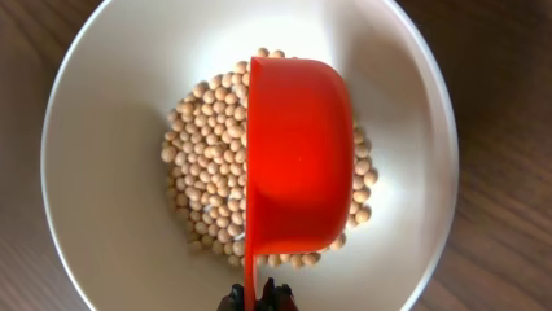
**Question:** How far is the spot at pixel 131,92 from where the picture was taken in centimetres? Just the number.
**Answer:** 20.4

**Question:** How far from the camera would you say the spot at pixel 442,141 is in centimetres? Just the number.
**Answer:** 13.8

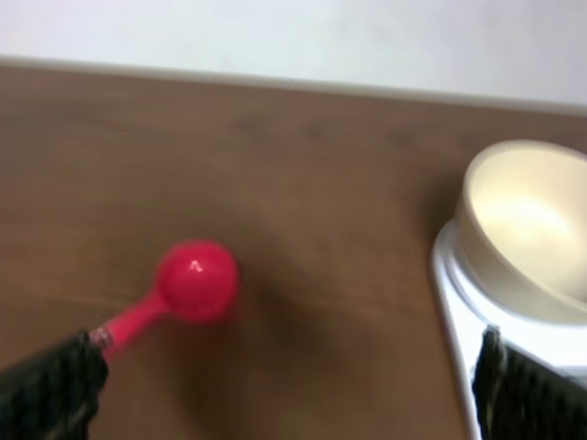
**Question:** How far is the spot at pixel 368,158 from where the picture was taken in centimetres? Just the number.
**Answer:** 47.2

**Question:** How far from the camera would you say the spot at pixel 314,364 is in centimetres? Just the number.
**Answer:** 31.5

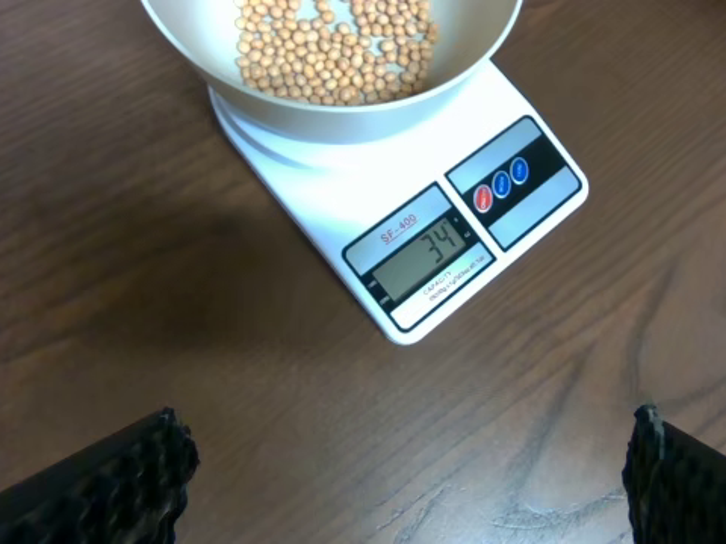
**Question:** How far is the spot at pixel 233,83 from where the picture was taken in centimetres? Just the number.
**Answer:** 19.2

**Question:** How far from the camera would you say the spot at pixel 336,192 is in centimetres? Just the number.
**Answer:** 27.0

